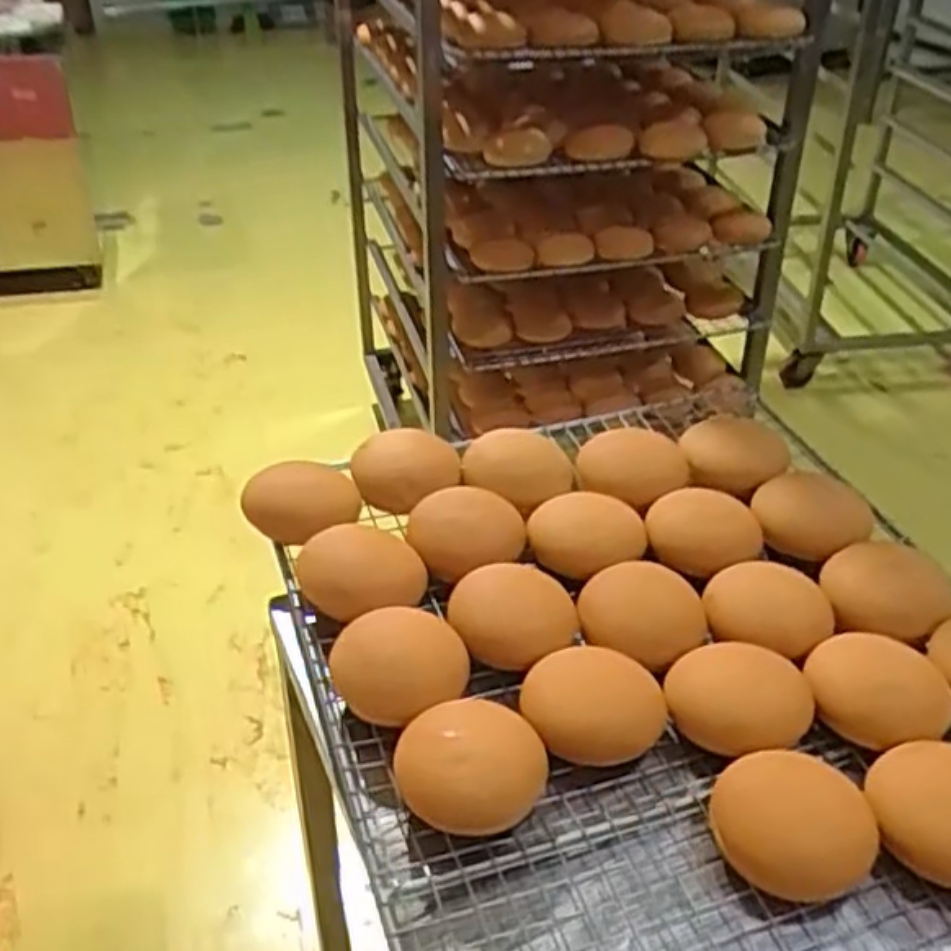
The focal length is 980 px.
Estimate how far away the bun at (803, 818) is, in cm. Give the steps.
Endpoints: (709, 826), (877, 826)
Actual size: about 10.6 cm
Size in pixels = 877 - 709 = 168 px
Distance from the camera = focal length * actual size / size in pixels = 980 * 10.6 / 168 = 61.8 cm
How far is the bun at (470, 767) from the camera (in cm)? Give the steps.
Endpoints: (392, 767), (548, 767)
Actual size: about 10.1 cm
Size in pixels = 548 - 392 = 156 px
Distance from the camera = focal length * actual size / size in pixels = 980 * 10.1 / 156 = 63.4 cm
